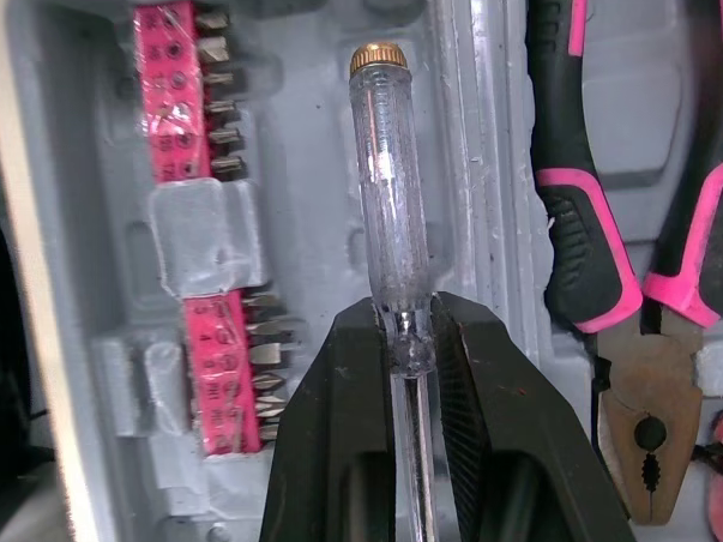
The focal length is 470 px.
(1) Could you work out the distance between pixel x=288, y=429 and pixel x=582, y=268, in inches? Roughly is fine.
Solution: ~4 in
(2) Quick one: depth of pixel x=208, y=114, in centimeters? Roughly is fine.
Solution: ~13 cm
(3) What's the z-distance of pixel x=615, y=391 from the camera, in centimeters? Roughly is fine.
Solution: ~12 cm
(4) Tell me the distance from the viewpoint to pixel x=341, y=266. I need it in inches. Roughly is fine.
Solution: ~5 in
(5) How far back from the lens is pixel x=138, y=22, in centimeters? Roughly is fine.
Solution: ~12 cm
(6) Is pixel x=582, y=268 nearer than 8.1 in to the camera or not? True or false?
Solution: true
